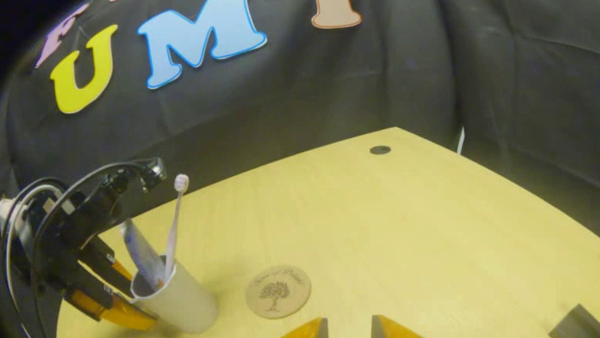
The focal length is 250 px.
Question: Find the depth of point (205, 315). Tell me briefly.
Answer: In camera coordinates, point (205, 315) has a depth of 10 inches.

Question: Give the 3D distance separating point (417, 67) and point (483, 193). Tell me briefly.
Answer: The distance separating point (417, 67) and point (483, 193) is roughly 21 inches.

Question: Please estimate how far point (553, 274) lies from point (205, 315). Tell me briefly.
Answer: The 3D distance between point (553, 274) and point (205, 315) comes to 18 inches.

Question: Report the depth difference of point (502, 187) with respect to point (553, 274). Use a full sentence.
Answer: The camera's distance to point (502, 187) is greater than its distance to point (553, 274) by 8 inches.

Question: What distance separates point (354, 133) from point (502, 187)? Tell me briefly.
Answer: Going straight from point (354, 133) to point (502, 187) covers 20 inches.

Question: From where the camera stands, is point (417, 67) or point (483, 193) closer? Use a full sentence.
Answer: When point (417, 67) and point (483, 193) are compared by distance to the camera, the closer is point (483, 193).

Question: How far away does point (354, 133) sit from the point where this was shot? Tell me briefly.
Answer: The distance from the camera to point (354, 133) is 31 inches.

